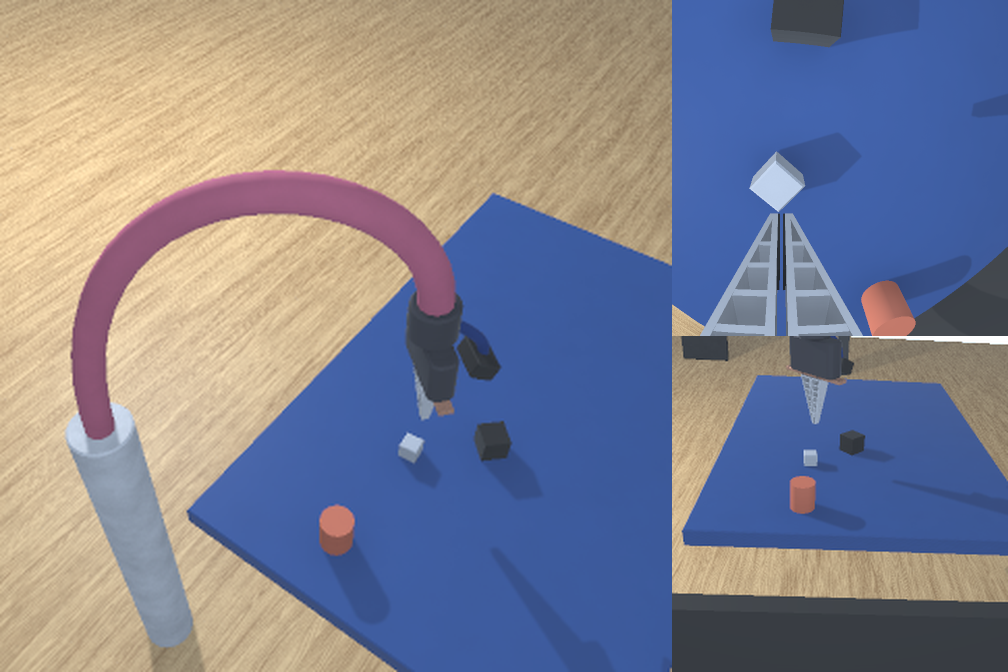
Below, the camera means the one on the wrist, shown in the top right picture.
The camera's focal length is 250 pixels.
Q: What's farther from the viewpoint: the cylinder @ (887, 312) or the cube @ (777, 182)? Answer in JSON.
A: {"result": "cylinder"}
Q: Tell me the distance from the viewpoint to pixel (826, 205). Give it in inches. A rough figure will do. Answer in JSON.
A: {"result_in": 7}
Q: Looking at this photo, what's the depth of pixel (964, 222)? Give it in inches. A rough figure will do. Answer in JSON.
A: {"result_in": 9}
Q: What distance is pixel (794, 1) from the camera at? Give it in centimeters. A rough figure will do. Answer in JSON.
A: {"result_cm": 11}
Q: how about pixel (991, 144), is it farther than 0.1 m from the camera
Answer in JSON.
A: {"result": true}
